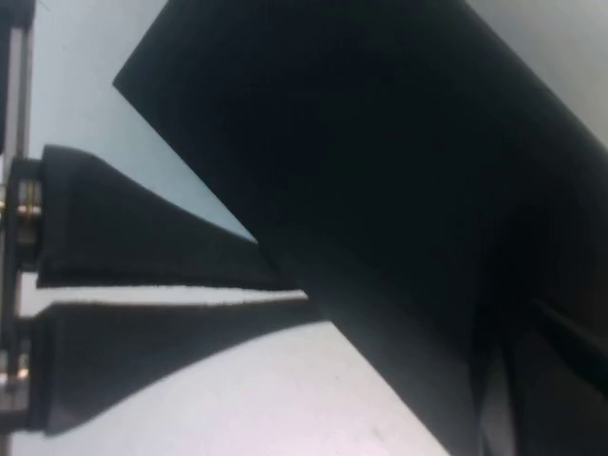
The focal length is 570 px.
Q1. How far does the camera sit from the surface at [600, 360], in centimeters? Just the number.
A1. 9

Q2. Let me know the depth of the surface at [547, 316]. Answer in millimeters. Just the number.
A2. 107

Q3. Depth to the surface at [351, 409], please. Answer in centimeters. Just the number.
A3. 19

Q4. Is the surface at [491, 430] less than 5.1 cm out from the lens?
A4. no

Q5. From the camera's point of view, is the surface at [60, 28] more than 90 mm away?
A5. yes

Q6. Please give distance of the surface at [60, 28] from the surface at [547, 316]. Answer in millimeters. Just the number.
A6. 191

